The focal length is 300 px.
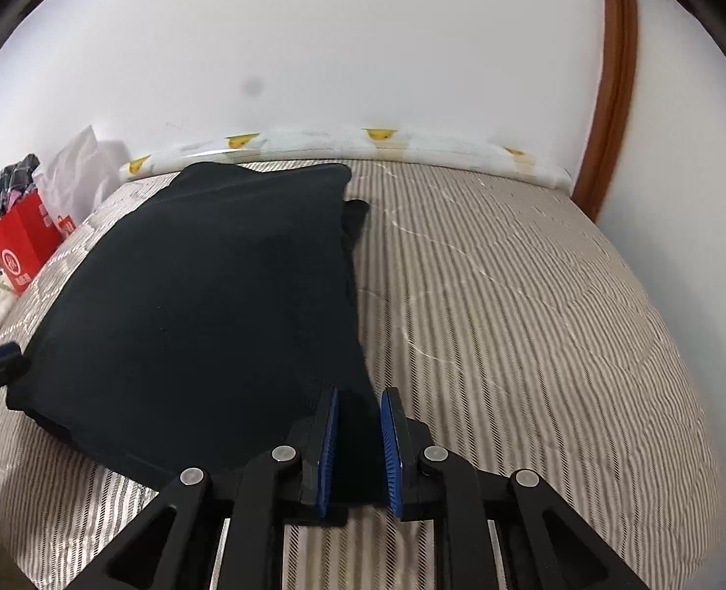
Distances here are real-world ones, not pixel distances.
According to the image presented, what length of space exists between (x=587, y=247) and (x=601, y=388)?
24.2cm

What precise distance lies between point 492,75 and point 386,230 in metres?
0.403

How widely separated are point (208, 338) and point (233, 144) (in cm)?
44.7

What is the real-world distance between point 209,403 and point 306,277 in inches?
3.60

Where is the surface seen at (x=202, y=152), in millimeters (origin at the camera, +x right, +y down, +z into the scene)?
(-288, -266, 452)

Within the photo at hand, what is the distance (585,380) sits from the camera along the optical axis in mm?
182

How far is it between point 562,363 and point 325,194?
23.7 centimetres

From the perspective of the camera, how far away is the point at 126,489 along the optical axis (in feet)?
0.358

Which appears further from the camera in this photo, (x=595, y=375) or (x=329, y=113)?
(x=329, y=113)

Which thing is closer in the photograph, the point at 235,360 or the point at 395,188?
the point at 235,360

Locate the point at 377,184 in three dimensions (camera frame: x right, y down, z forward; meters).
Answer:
(0.020, -0.152, 0.395)

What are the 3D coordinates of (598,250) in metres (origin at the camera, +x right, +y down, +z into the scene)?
(0.333, -0.071, 0.329)

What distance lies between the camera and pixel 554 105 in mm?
414

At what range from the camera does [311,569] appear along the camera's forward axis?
0.324 feet

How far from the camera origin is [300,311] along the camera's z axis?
6.46 inches

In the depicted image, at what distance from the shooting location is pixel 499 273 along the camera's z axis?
10.48 inches

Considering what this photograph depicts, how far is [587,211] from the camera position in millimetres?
503

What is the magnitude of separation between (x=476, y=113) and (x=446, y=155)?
0.117 m

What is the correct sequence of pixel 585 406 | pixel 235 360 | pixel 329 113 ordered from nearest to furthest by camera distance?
pixel 235 360
pixel 585 406
pixel 329 113

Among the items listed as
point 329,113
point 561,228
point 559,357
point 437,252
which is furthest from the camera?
point 329,113

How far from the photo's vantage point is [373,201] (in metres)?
0.356

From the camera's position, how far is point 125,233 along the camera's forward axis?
21.0 cm
